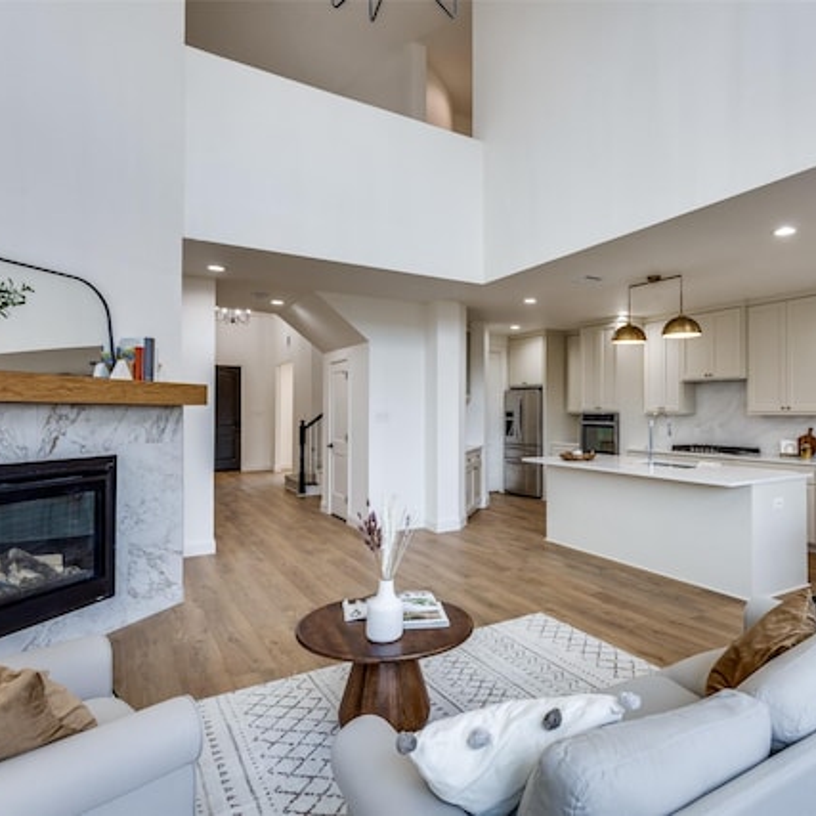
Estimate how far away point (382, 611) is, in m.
2.340
